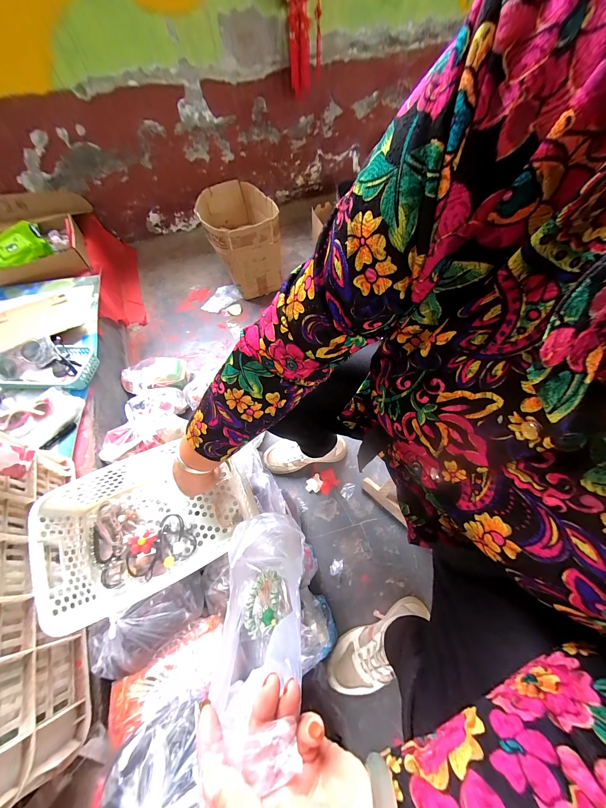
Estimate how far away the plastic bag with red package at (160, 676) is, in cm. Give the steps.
Opposite edges: (218, 616), (114, 751)
True size ≈ 25.1 cm
Size in pixels = √((218 − 114)² + (751 − 616)²) = 170 px
Focal length ≈ 260 px
Depth = focal length × true size ÷ size in pixels = 260 × 25.1 ÷ 170 = 38.4 cm
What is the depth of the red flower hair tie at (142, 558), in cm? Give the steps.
Opposite edges: (146, 531), (139, 577)
True size ≈ 7.7 cm
Size in pixels = √((146 − 139)² + (577 − 531)²) = 47 px
Depth = focal length × true size ÷ size in pixels = 260 × 7.7 ÷ 47 = 42.6 cm
